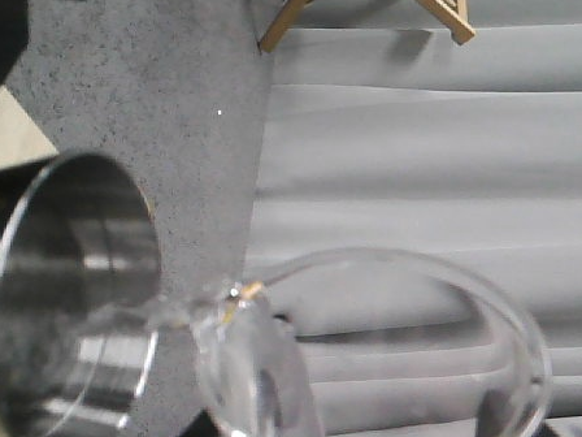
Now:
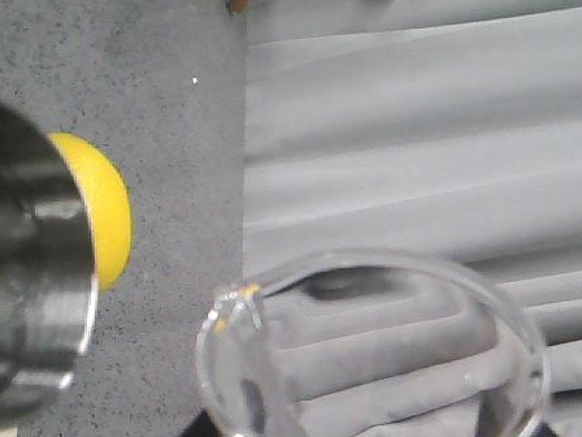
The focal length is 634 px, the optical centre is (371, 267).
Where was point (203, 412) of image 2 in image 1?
on the gripper
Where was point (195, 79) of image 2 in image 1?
[220, 111]
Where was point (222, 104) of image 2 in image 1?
[241, 138]
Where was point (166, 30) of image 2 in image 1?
[200, 62]
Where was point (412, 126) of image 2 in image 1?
[422, 183]
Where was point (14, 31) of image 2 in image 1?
[61, 48]
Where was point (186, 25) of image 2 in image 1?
[219, 59]
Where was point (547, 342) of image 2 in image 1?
hidden
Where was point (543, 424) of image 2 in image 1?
on the gripper
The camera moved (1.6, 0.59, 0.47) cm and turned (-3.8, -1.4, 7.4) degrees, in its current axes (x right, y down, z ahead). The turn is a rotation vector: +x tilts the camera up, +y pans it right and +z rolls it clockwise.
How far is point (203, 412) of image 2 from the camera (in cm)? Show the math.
In image 1: it moves with the camera, so can't triangulate
Depth by eye ≈ 10.3 cm
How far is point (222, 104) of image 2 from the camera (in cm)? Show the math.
In image 1: (241, 138)
Lens distortion: small
Without the rotation = (241, 138) rotated by (3.8, 1.4, -7.4) degrees = (237, 112)
Shift in x = 237 − 222 = 15 px
Pixels from centre = 237 − 371 = -134 px
Depth = (focal length × move right − pixels from centre × move ahead) / shift = (634 × 1.6 − (-134) × 0.47) / 15 = (1014.4 − (-62.98)) / 15 = 1077.38 / 15 = 71.8 cm
